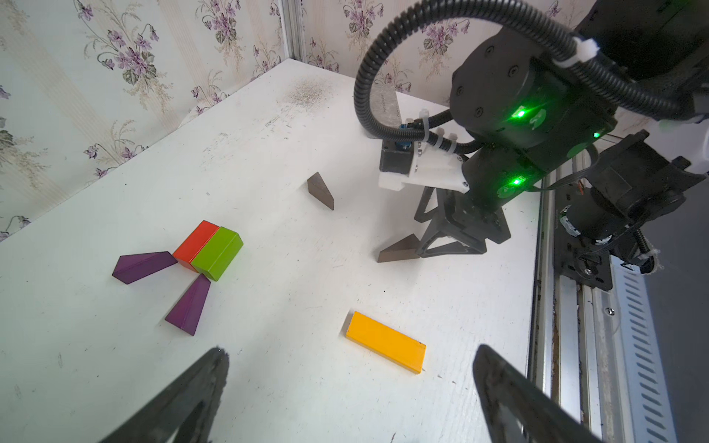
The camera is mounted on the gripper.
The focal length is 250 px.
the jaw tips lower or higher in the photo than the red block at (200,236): lower
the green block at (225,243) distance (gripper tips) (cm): 29.5
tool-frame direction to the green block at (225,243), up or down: down
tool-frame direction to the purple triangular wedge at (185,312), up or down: down
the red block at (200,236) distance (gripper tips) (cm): 32.2
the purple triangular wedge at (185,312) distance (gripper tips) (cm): 27.2
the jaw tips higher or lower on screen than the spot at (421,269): lower
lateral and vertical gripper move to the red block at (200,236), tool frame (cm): left: 20.6, then down: 8.7
